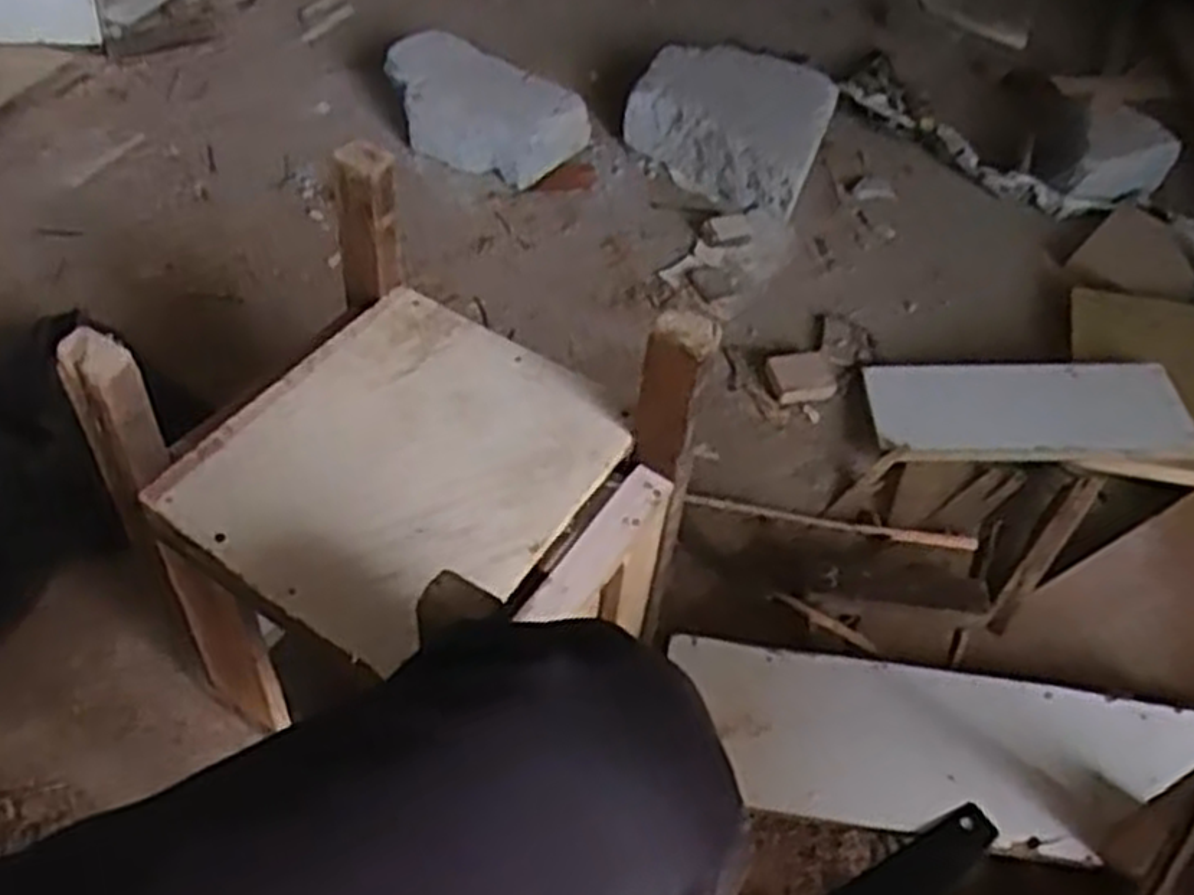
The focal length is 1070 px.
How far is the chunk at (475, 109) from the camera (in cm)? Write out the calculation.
Edge pixels: (386, 53), (586, 147)
True span ≈ 23.4 cm
Apparent span = √((586 - 386)² + (147 - 53)²) = 221 px
Distance from the camera = focal length · true span / apparent span = 1070 · 23.4 / 221 = 113.3 cm
